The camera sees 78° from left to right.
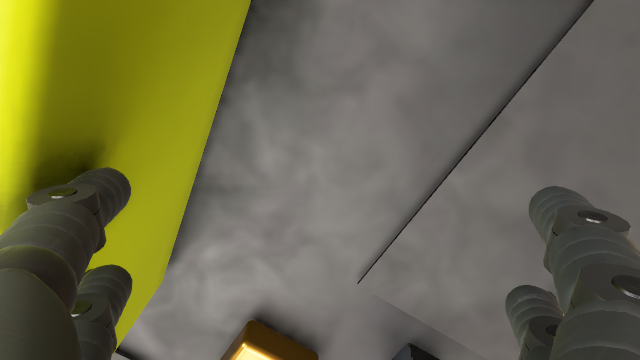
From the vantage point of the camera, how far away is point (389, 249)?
334mm

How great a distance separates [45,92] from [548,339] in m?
0.147

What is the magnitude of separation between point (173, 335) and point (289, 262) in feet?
0.477

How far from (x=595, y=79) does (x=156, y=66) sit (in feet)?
0.940

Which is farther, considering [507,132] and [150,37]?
[507,132]

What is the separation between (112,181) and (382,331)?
1.041 ft

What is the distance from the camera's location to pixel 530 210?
124 mm

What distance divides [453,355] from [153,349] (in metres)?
0.296

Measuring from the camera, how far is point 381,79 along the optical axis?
291 mm

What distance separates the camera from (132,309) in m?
0.275

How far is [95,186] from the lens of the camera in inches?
4.49

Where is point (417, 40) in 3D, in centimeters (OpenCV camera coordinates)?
(6.9, -9.9, 28.0)

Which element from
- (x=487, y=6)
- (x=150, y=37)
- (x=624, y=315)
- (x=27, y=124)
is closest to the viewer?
(x=624, y=315)

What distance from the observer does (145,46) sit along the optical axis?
137 millimetres

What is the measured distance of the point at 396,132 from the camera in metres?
0.305

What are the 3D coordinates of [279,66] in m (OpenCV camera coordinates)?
(-0.030, -0.083, 0.291)

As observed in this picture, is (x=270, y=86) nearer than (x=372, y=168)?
Yes

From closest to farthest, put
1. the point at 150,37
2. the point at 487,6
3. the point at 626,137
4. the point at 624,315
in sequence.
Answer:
1. the point at 624,315
2. the point at 150,37
3. the point at 487,6
4. the point at 626,137

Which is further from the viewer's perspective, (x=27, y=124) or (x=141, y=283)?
(x=141, y=283)

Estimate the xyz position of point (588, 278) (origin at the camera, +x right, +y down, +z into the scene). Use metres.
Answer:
(0.050, 0.018, 0.074)

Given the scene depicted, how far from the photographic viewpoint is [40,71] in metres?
0.091

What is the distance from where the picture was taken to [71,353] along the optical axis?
0.194ft

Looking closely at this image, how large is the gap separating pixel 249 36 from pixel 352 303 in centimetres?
24.6
